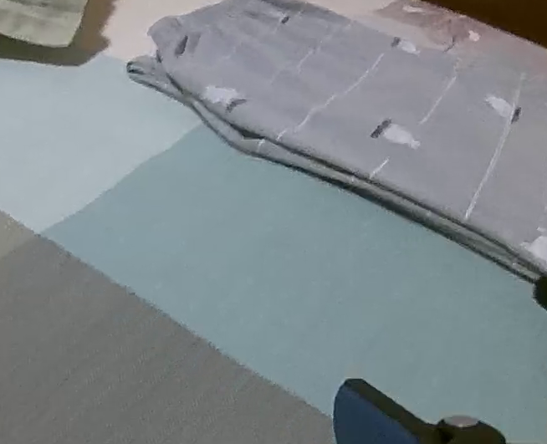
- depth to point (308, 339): 0.250 meters.
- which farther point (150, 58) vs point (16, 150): Point (150, 58).
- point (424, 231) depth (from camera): 0.316 meters.
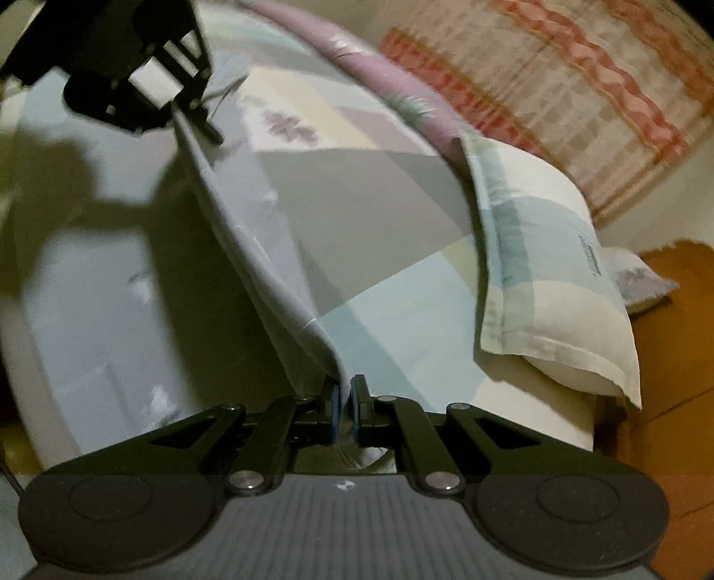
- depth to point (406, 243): 0.461 meters.
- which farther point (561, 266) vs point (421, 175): Point (421, 175).
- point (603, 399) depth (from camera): 0.572 meters.
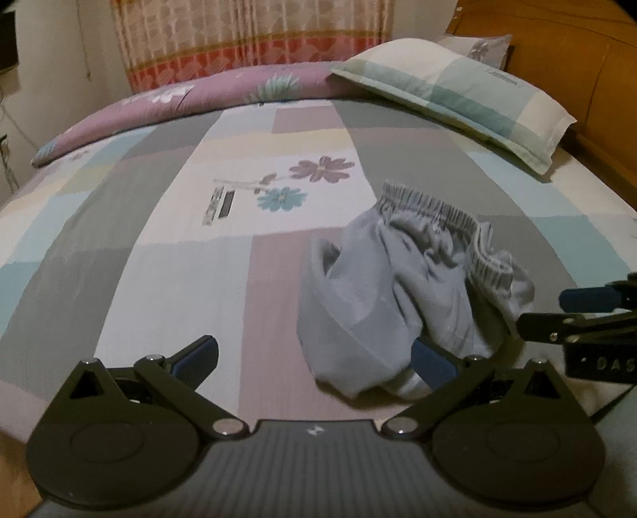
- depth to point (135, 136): 0.664 meters.
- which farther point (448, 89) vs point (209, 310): Point (448, 89).
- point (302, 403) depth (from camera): 0.205 meters.
